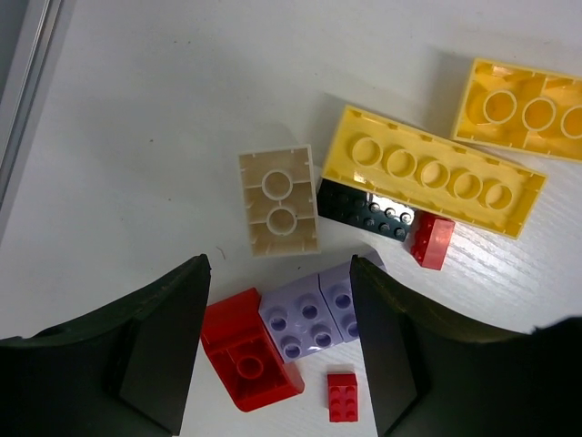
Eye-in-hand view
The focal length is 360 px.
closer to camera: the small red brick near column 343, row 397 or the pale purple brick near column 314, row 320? The pale purple brick
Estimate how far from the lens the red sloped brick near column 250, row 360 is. 6.9 in
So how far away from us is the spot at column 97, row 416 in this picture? 2.7 in
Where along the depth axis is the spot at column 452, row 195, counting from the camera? 6.2 in
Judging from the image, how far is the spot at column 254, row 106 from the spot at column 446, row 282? 5.1 in
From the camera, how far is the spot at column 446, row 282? 7.1 in
